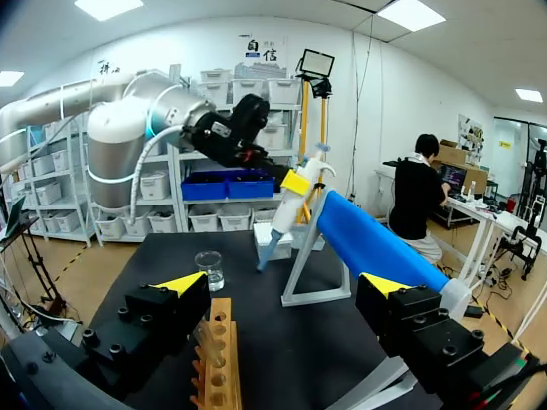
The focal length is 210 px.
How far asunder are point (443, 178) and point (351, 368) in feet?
6.653

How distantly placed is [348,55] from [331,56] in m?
1.032

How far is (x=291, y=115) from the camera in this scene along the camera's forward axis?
2.133 m

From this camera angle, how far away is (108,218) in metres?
1.949

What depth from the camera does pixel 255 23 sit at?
5.854 ft

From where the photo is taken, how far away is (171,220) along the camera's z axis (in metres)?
1.938

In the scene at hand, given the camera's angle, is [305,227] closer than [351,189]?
Yes

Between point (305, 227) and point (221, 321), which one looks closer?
point (221, 321)

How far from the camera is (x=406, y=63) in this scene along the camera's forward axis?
2118 mm

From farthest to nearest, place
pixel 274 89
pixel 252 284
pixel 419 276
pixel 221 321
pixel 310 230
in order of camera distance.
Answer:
pixel 274 89
pixel 252 284
pixel 310 230
pixel 221 321
pixel 419 276

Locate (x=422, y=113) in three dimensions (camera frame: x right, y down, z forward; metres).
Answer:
(2.279, -1.417, 2.411)

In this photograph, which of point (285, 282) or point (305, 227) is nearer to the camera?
point (285, 282)

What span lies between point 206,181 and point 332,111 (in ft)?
5.431

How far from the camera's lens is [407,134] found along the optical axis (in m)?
2.500

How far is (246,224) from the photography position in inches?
81.42

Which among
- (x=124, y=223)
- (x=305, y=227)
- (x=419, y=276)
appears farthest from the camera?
(x=124, y=223)

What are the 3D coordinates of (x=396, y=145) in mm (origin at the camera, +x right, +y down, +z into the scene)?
(1742, -852, 2535)

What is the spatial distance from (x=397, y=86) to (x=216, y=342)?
3.290 metres

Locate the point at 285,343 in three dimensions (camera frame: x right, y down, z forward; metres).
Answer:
(0.020, 0.263, 0.336)

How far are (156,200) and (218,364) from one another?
1943 mm

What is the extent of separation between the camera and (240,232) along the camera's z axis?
77.8cm

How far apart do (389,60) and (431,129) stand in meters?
1.301

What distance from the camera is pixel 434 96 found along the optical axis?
232.7 cm
